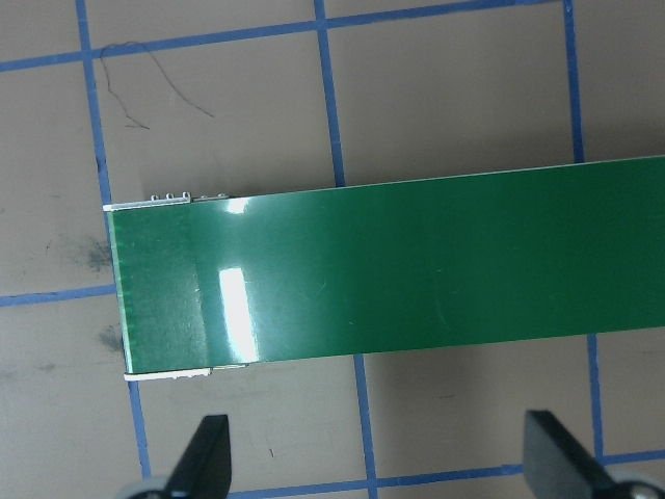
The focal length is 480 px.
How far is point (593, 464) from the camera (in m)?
0.114
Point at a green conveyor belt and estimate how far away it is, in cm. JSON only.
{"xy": [543, 252], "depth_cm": 42.9}
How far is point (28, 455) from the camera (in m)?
0.520
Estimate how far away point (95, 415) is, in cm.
51.5
